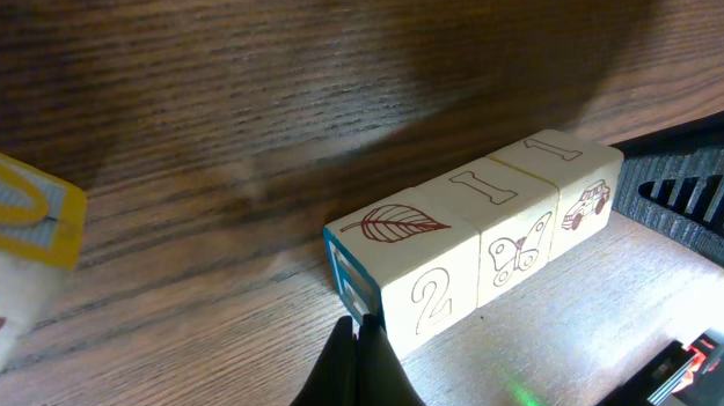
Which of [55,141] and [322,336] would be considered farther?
[322,336]

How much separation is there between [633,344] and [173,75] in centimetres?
41.7

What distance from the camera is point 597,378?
0.326 meters

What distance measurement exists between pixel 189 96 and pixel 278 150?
0.023 metres

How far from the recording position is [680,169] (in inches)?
4.51

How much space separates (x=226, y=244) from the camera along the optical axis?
0.307 feet

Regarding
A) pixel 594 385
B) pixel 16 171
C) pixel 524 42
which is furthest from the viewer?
pixel 594 385

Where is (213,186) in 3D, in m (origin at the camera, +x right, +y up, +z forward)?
(-0.034, 0.004, 0.086)

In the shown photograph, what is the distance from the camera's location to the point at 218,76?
0.077 m

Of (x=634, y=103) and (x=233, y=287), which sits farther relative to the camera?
(x=634, y=103)

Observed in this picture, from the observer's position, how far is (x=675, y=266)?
30.5cm

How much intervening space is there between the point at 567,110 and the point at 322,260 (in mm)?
109

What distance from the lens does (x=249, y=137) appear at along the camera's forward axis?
0.282 feet

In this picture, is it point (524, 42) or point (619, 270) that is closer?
point (524, 42)

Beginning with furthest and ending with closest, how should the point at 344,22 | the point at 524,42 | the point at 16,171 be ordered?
the point at 524,42 → the point at 344,22 → the point at 16,171

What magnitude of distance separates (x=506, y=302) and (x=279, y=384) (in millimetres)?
113

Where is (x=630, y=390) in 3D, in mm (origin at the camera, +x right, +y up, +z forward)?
(290, -202, 402)

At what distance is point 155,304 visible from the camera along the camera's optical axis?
0.091 m

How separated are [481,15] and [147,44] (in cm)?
8.4

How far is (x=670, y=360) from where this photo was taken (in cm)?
42.5

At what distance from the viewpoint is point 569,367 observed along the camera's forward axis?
0.273 metres

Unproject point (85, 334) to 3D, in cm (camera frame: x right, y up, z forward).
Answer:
(-6.3, -3.0, 8.5)

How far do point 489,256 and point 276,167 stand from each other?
0.060 m
